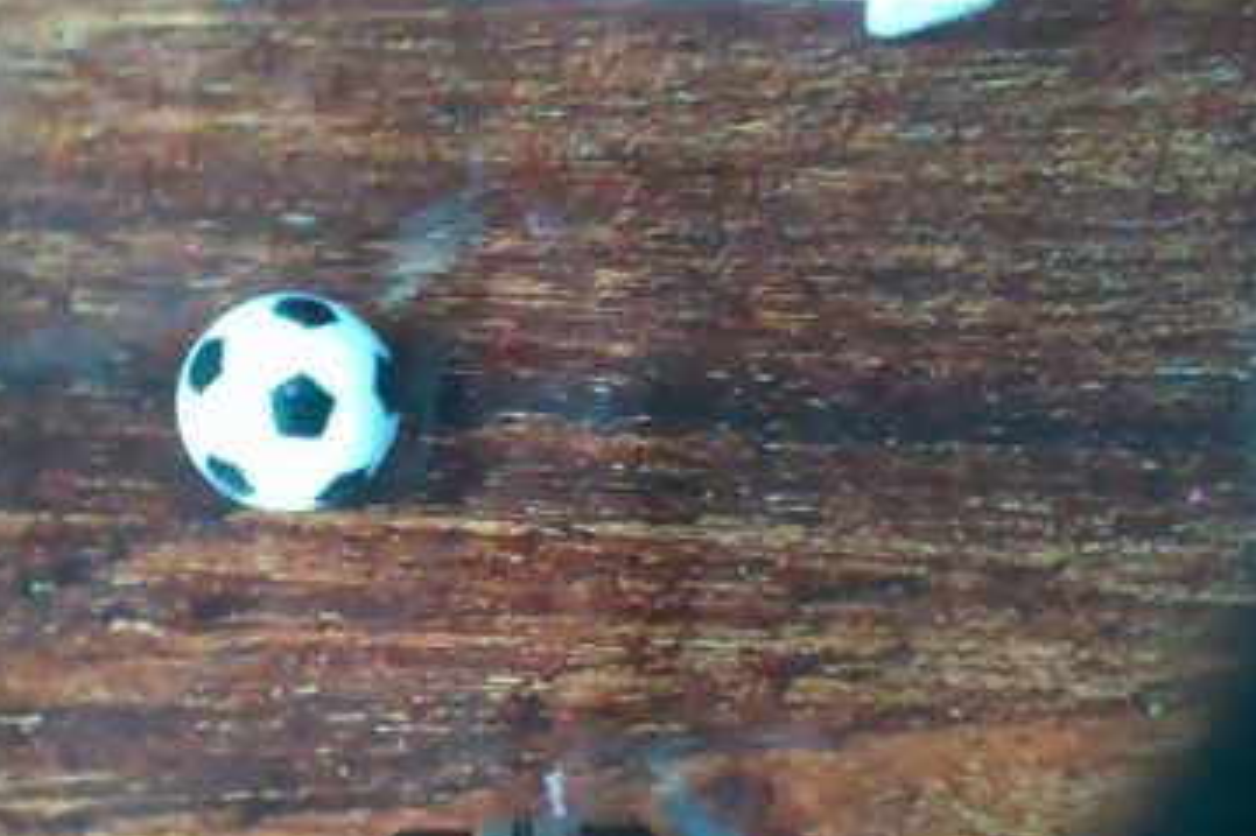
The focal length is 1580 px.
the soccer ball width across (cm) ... 3.6
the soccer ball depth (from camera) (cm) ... 25.5
